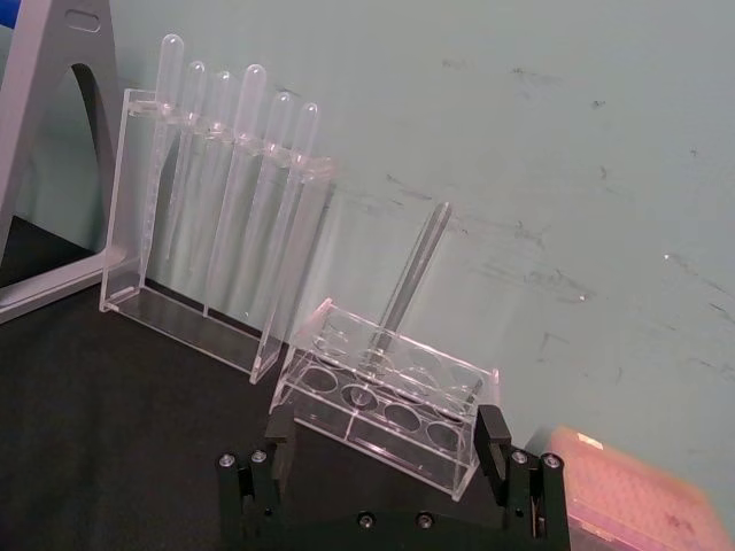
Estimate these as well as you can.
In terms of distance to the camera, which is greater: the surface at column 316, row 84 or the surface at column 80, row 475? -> The surface at column 316, row 84.
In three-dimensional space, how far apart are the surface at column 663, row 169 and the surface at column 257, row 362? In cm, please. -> Estimated: 32.3 centimeters.
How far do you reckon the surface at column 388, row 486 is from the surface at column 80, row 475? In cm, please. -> ~19.2 centimeters
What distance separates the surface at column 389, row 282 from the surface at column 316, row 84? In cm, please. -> Around 17.0 centimeters.
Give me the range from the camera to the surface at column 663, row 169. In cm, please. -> Depth: 30.3 centimeters.
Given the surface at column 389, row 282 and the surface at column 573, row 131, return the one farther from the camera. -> The surface at column 389, row 282, it's more distant.
